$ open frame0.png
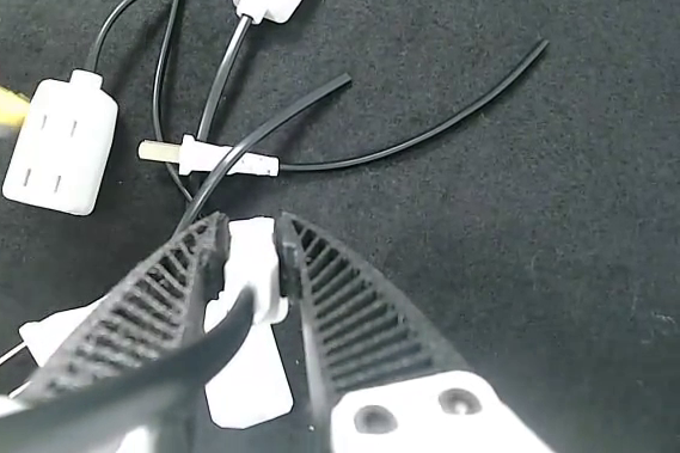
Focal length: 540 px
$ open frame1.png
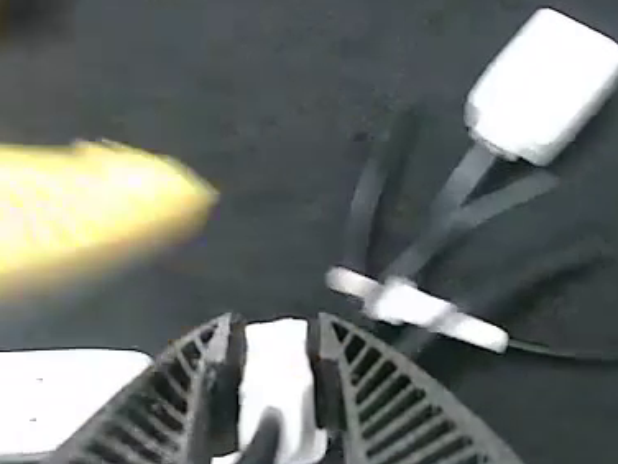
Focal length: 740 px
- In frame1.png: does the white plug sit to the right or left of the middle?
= right
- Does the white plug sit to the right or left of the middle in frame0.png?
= left
